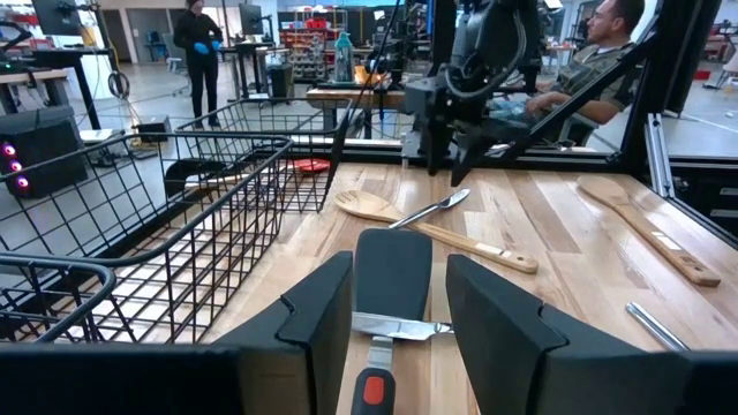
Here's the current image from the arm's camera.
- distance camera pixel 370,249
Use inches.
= 13.7
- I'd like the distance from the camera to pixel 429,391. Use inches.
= 9.6
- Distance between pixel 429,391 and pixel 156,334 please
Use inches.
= 8.6
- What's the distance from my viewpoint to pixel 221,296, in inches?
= 13.2
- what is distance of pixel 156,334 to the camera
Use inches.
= 11.8
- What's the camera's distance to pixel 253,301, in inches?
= 13.0
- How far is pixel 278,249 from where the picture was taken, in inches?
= 15.9
